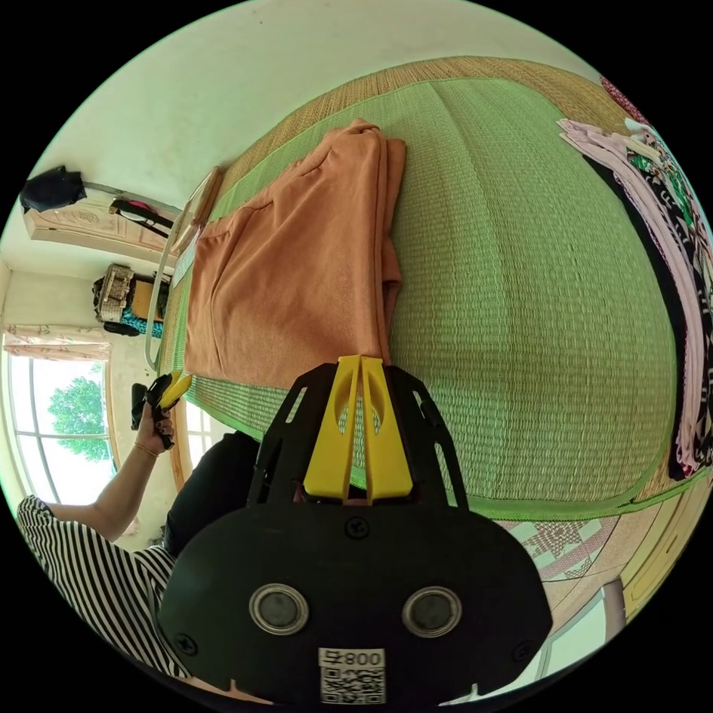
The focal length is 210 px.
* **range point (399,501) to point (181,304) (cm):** 92.2
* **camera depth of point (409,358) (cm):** 19.1
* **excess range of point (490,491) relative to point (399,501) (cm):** 7.5
